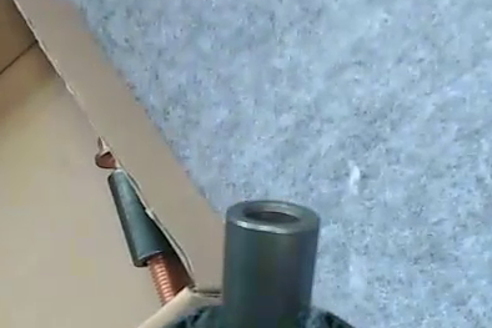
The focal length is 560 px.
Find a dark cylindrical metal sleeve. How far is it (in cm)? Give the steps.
Pixel: (270, 235)
Opposite edges: (222, 293), (309, 299)
Apparent size = √((309 - 222)² + (299 - 293)²) = 87 px
Actual size ≈ 1.7 cm
Distance from the camera = focal length × actual size / apparent size = 560 × 1.7 / 87 = 10.9 cm
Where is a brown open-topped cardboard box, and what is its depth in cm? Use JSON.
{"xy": [15, 299], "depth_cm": 22.4}
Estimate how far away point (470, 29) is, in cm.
18.0
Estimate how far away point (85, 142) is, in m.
0.221
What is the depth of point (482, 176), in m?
0.175
